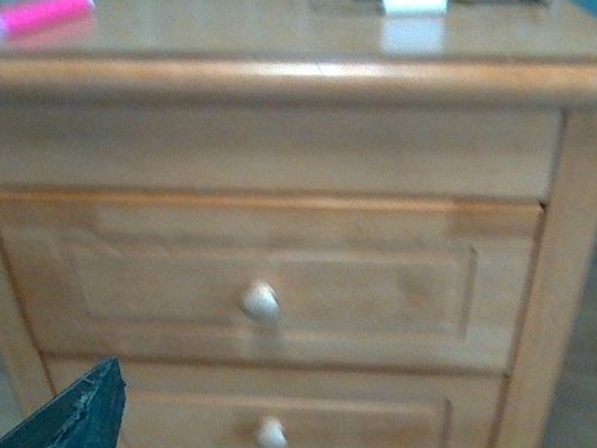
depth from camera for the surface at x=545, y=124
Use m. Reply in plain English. I'd say 0.360 m.
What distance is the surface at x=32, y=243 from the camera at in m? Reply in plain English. Around 0.439 m.
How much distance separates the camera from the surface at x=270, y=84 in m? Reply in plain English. 0.353 m, roughly.
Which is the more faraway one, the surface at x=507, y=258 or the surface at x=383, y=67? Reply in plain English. The surface at x=507, y=258 is deeper.
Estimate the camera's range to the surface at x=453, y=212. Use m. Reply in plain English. The camera is 0.398 m from the surface at x=453, y=212.
